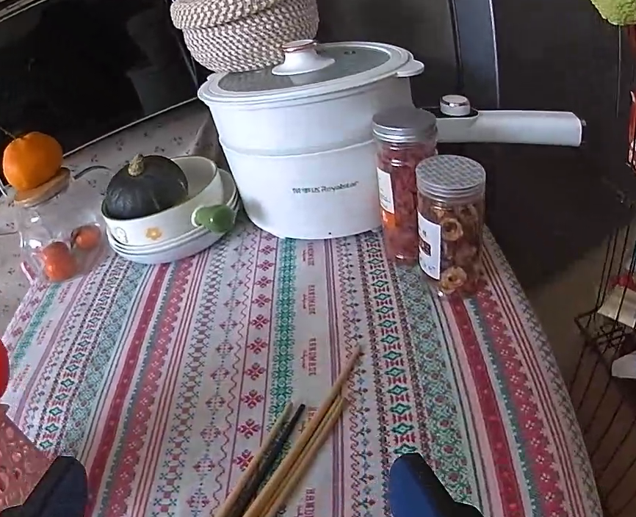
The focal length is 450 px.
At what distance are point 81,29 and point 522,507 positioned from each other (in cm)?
72.1

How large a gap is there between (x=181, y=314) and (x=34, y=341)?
0.185m

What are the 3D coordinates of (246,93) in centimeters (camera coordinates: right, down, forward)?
(-6.2, -15.9, 41.0)

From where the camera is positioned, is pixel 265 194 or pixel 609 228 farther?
pixel 609 228

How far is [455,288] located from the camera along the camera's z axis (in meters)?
0.398

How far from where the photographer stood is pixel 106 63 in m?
0.566

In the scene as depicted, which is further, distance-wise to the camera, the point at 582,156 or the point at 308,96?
the point at 582,156

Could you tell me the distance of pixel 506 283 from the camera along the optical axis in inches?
16.06

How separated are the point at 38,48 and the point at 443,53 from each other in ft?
1.814

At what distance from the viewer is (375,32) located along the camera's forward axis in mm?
672

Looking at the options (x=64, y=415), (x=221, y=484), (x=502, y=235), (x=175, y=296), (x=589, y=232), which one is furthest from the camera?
(x=589, y=232)

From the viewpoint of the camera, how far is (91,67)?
0.555m

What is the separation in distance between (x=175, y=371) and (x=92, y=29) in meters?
0.498

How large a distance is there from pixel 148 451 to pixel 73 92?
51.6 centimetres

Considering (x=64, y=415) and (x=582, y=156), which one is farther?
(x=582, y=156)

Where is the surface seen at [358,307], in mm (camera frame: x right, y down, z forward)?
(37, 44, 410)

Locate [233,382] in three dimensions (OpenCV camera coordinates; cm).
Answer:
(-6.9, 10.2, 35.9)

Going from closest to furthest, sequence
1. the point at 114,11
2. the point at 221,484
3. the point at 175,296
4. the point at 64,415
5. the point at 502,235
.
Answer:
1. the point at 221,484
2. the point at 64,415
3. the point at 175,296
4. the point at 114,11
5. the point at 502,235

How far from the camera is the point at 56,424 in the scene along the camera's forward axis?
341 mm

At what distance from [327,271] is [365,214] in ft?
0.235

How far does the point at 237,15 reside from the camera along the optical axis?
1.369 ft

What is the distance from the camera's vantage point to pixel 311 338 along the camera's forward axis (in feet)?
1.277

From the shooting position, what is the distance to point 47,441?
32.6 cm
